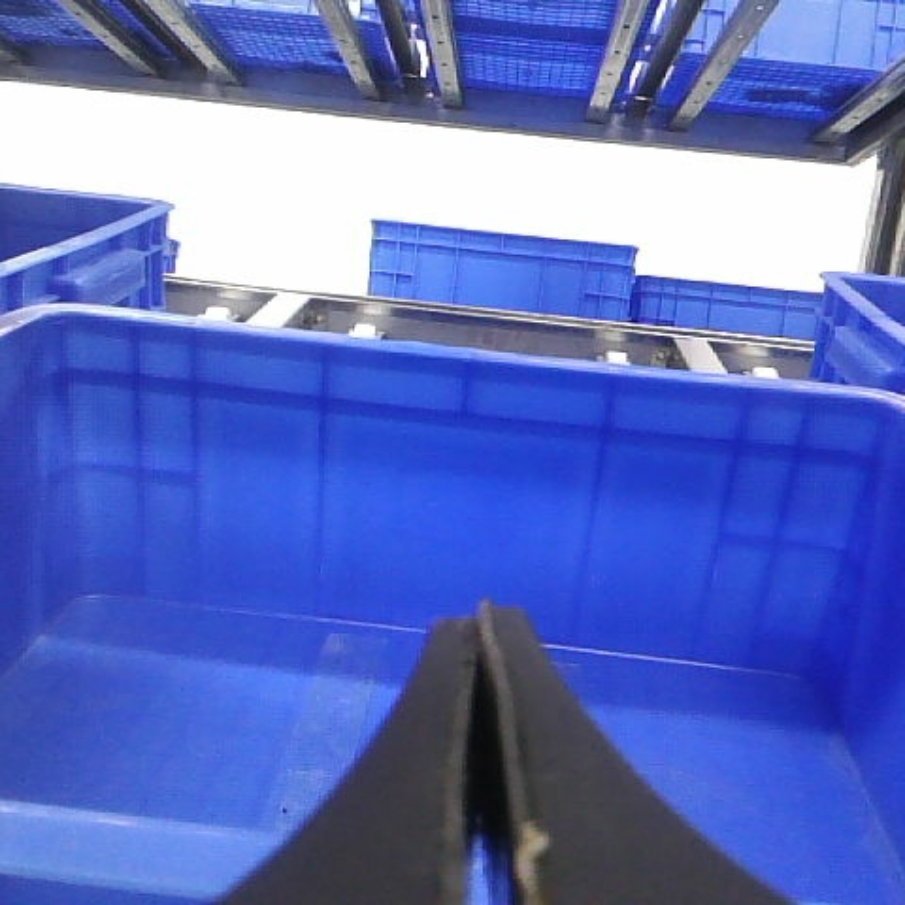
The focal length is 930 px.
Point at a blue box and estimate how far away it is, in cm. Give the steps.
Location: (419, 263)
Edge pixels: (372, 257), (633, 284)
Size in the image = sqrt((633 - 372)^2 + (284 - 257)^2) = 262 px
Real size ≈ 42.4 cm
Depth = focal length * real size / size in the image = 930 * 42.4 / 262 = 150.5 cm
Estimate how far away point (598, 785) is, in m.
0.076
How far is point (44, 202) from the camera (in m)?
0.769
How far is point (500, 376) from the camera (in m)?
0.445
